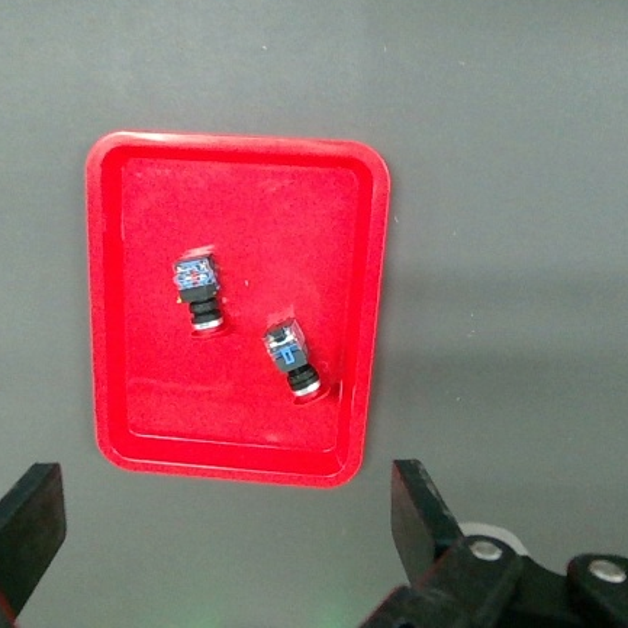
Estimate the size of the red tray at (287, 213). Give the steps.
Actual span ≈ 33.1 cm
Edge pixels: (220, 476), (240, 136)
Span in pixels = √((240 − 220)² + (476 − 136)²) = 341 px
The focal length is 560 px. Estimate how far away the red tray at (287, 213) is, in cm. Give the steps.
Distance from the camera = focal length × actual span ÷ span in pixels = 560 × 33.1 ÷ 341 = 54.4 cm
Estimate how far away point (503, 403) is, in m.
0.544
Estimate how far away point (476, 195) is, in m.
0.498
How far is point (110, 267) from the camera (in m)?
0.533
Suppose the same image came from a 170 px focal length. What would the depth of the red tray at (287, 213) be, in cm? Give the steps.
Distance from the camera = focal length × actual span ÷ span in pixels = 170 × 33.1 ÷ 341 = 16.5 cm
